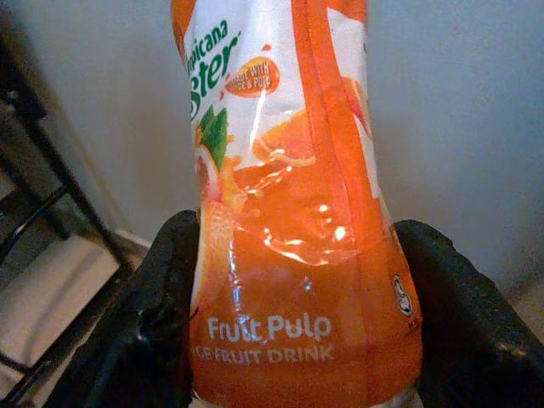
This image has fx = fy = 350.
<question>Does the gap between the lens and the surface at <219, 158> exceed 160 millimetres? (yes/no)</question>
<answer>No.</answer>
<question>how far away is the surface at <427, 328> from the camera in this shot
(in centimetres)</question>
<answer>The surface at <427, 328> sits about 6.9 centimetres away.</answer>
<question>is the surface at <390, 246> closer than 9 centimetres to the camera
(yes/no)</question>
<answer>Yes.</answer>
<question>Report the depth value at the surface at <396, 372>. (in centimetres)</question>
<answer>It's roughly 6.0 centimetres from the lens.</answer>
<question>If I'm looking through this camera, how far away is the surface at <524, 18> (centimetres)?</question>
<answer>Estimated at 23.6 centimetres.</answer>
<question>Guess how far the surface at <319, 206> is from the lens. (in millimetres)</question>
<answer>The camera is 63 millimetres from the surface at <319, 206>.</answer>
